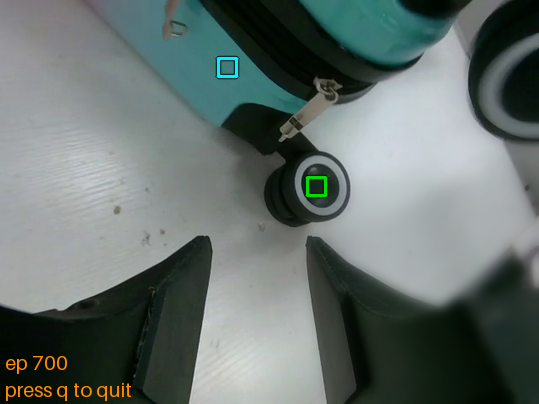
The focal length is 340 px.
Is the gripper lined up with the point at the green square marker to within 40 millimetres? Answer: no
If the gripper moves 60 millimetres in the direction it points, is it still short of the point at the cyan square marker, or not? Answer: yes
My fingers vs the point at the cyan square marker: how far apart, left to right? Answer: 21 millimetres to the left
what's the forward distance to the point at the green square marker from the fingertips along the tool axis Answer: 89 millimetres
